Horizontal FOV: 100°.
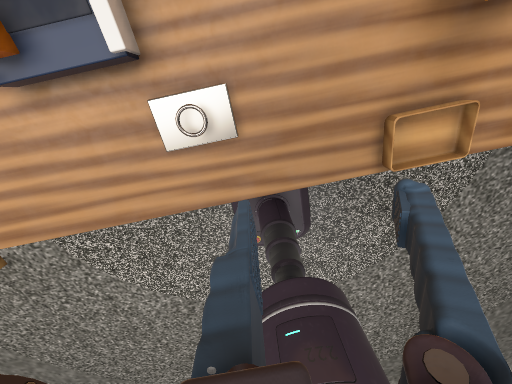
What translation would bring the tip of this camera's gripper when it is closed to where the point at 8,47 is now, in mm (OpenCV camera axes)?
(-280, -187, 41)

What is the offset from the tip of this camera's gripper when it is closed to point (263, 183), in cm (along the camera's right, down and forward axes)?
(1.6, -3.7, 18.1)

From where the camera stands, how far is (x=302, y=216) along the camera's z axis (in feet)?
3.93

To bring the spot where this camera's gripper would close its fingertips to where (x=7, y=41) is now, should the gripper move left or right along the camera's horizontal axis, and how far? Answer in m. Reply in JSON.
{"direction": "left", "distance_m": 0.281}

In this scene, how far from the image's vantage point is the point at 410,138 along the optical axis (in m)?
0.36

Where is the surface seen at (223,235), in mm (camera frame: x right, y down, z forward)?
(-223, 298, 1462)

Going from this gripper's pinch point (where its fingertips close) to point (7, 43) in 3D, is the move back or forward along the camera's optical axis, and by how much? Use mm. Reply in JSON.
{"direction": "forward", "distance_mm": 41}

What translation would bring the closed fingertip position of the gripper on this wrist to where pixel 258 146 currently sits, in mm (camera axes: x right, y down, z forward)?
(7, -97, 152)

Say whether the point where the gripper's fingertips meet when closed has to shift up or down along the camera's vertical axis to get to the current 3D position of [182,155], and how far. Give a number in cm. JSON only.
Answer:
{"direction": "up", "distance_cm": 8.2}

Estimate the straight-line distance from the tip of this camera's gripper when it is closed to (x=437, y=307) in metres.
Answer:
0.14

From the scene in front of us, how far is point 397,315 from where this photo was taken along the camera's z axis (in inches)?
76.01

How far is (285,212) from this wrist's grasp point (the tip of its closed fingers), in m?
0.83

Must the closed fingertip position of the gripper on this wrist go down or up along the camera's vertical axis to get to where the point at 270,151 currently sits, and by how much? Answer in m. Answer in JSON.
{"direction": "up", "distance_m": 0.090}

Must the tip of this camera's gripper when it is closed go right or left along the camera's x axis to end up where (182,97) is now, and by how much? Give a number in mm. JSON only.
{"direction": "left", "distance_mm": 104}

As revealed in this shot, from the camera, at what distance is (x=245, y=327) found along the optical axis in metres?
0.09

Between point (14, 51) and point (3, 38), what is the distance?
13 mm

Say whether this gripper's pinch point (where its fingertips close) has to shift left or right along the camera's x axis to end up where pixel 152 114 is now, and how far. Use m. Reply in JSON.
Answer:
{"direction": "left", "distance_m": 0.152}

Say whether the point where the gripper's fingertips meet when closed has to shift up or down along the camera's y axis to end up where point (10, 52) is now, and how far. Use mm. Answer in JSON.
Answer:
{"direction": "up", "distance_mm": 183}

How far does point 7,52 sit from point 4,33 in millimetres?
20
